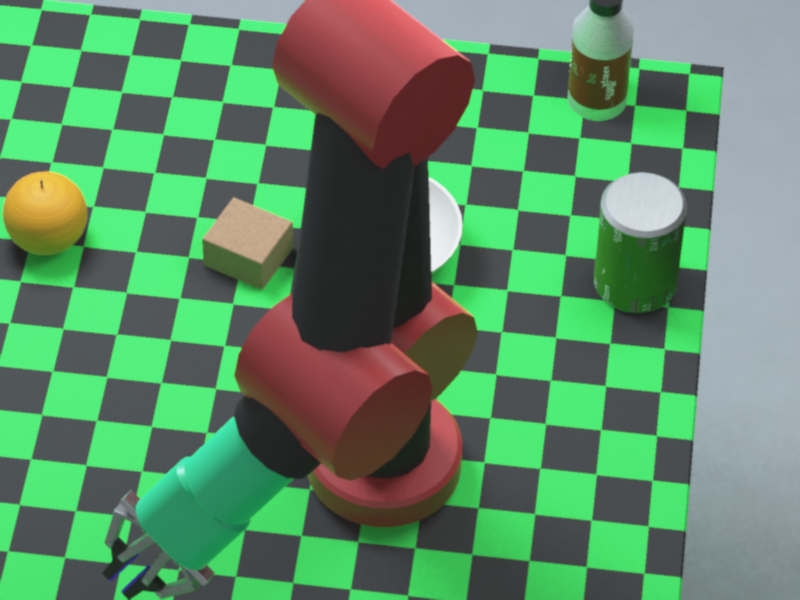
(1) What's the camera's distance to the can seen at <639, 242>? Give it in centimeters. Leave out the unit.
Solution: 267
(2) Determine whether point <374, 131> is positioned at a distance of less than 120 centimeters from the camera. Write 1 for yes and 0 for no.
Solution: 0
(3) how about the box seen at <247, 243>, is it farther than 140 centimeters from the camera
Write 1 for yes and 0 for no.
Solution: 1
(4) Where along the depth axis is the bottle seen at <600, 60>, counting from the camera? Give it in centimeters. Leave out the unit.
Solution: 283
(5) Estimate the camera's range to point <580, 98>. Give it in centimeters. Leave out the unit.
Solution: 288
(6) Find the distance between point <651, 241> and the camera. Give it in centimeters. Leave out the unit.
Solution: 267
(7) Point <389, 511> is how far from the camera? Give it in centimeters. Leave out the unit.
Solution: 258
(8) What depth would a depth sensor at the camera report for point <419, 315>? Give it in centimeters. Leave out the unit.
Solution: 244
